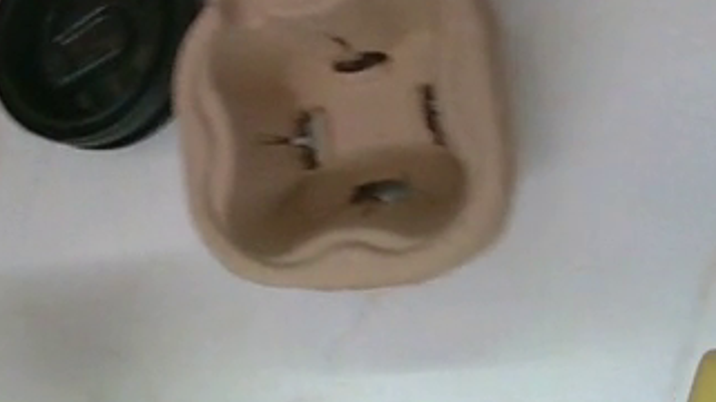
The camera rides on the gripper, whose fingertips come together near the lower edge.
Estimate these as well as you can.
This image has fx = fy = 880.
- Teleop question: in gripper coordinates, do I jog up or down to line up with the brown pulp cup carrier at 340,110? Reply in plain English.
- To aim directly at the brown pulp cup carrier at 340,110, the end effector must shift, in its own frame, down.
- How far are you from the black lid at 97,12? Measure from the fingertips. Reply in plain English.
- The Euclidean distance from the gripper fingertips to the black lid at 97,12 is 11.5 inches.
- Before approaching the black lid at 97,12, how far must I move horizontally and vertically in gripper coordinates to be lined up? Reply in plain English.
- The alignment correction needed for the black lid at 97,12 in the gripper's frame is 2.6 inches left and 2.8 inches down.
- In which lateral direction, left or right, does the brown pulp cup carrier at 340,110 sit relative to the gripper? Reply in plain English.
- In the photo, the brown pulp cup carrier at 340,110 is found to the right of the gripper.
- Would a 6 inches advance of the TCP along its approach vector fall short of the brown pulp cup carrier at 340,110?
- Yes
